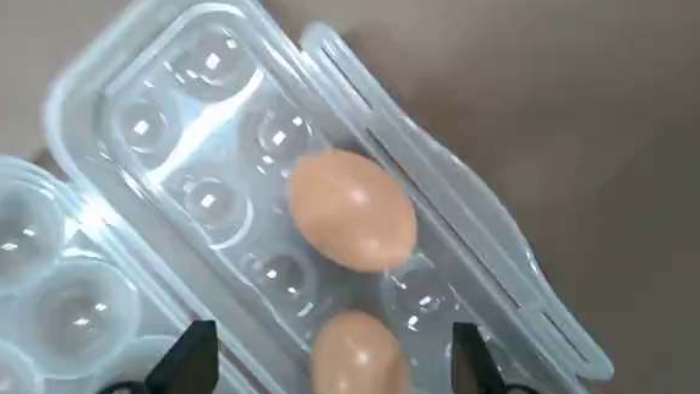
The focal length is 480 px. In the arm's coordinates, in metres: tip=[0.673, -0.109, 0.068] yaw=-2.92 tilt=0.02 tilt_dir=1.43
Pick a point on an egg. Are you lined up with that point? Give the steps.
Egg: pixel (350, 208)
Where the gripper would land: (347, 270)
Offset right in the image ≈ 0.004 m
Offset up in the image ≈ 0.036 m
Image right, in the arm's axes = (cos(yaw), sin(yaw)) = (cos(-2.92), sin(-2.92)) = (-0.976, -0.220)
Image up, in the arm's axes = (-sin(yaw), cos(yaw)) = (0.220, -0.976)
Move = offset right · image right + offset up · image up = 0.004 · (-0.976, -0.220) + 0.036 · (0.220, -0.976) = (0.004, -0.036) m
Goal = tip + move = (0.673, -0.109) + (0.004, -0.036) = (0.677, -0.145) m
Distance to move = √(0.004² + (-0.036)²) = 0.036 m
Lined up (within 0.02 m)? 0.036 ≥ 0.02, so no
